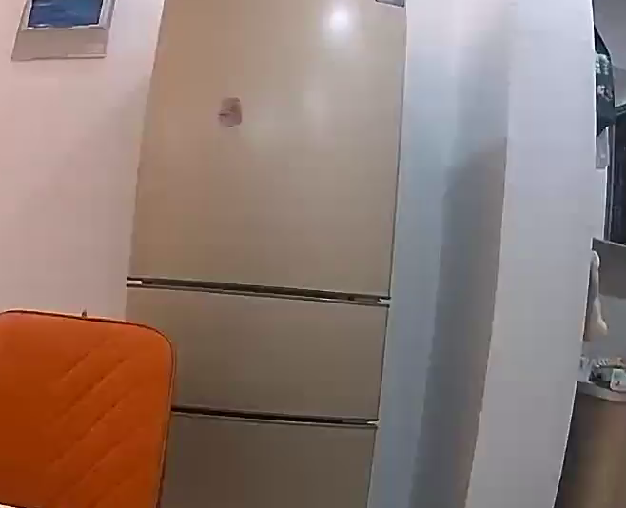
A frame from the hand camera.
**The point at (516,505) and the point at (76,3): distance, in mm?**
1931 mm.

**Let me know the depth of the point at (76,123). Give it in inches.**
64.8 in.

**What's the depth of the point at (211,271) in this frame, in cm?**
113.2 cm.

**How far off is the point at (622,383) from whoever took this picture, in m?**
1.237 m.

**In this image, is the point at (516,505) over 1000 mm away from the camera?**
Yes.

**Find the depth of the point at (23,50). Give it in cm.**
164.9 cm.

